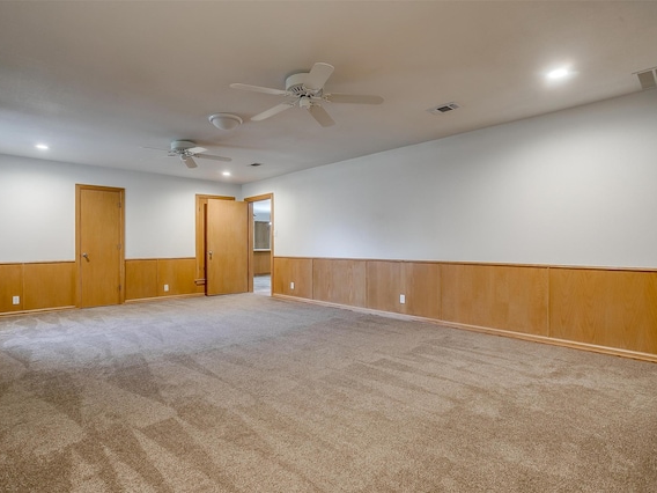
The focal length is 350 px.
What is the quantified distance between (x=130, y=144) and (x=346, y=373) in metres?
4.22

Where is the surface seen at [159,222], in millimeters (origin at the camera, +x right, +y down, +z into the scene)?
(-3395, -474, 6861)

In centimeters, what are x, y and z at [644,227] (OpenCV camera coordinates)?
(296, -18, 339)

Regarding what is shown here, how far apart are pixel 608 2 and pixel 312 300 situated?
17.8ft

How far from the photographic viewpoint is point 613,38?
2.52 m

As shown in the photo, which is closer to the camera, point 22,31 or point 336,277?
point 22,31

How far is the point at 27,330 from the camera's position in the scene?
4390 mm

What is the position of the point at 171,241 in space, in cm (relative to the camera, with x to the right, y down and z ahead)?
(-322, -11, 704)

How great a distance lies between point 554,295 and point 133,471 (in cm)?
408

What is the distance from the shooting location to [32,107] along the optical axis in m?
3.43

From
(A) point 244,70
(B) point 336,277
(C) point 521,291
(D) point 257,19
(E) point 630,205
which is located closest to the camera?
(D) point 257,19

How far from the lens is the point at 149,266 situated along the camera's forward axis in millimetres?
6704

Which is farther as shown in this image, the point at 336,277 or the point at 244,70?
the point at 336,277

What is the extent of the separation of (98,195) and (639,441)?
7.42 meters

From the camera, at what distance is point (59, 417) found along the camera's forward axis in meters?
2.16

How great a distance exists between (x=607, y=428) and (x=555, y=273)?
2.08 meters

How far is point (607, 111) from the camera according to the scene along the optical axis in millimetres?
3572

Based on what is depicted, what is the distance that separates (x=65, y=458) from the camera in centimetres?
174

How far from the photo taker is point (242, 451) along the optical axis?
1.83 meters

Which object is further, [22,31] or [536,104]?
[536,104]

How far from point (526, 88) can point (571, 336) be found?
2.55 m

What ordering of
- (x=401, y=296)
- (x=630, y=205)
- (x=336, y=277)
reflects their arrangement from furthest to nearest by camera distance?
(x=336, y=277), (x=401, y=296), (x=630, y=205)

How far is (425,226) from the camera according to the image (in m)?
4.97
